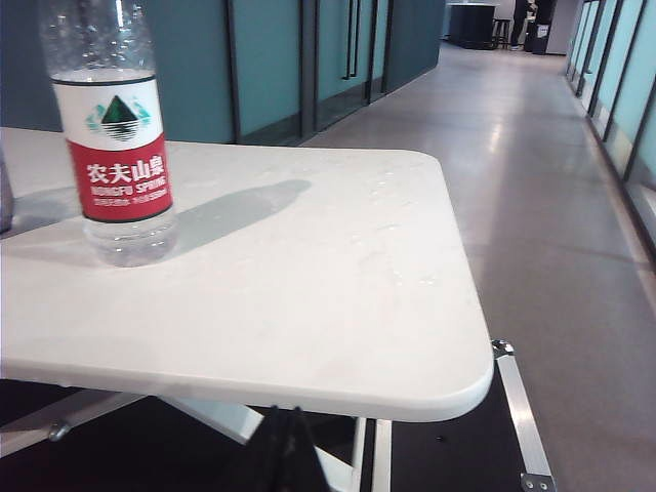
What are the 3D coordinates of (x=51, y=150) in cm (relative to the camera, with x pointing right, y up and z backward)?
(-35.6, 11.9, -59.2)

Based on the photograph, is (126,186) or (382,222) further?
(382,222)

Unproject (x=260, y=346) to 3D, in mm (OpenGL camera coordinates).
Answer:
(-41, -58, -262)

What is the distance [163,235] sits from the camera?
1.121 ft

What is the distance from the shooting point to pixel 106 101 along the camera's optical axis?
27.5 cm

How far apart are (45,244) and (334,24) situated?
366.0cm

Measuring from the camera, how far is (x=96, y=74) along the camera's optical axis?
26.9 cm

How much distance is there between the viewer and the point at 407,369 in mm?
249

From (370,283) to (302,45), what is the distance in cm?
321.7

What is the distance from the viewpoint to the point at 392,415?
0.230 metres

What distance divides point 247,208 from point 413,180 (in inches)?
7.63

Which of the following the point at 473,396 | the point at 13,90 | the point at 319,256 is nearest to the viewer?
the point at 473,396

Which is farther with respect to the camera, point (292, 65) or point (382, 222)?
point (292, 65)

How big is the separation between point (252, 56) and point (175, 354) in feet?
8.922

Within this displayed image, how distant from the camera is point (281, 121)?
3.160 metres

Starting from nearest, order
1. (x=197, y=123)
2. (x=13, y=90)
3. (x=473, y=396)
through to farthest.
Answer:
1. (x=473, y=396)
2. (x=13, y=90)
3. (x=197, y=123)

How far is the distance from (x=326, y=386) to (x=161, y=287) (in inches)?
5.63

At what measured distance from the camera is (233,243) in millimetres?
375

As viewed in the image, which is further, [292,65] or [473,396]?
[292,65]

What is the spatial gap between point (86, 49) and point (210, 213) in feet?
0.603

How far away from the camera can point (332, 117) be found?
12.843 feet

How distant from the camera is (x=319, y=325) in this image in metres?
0.281

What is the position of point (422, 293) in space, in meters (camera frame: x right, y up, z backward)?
(0.060, -0.033, -0.316)
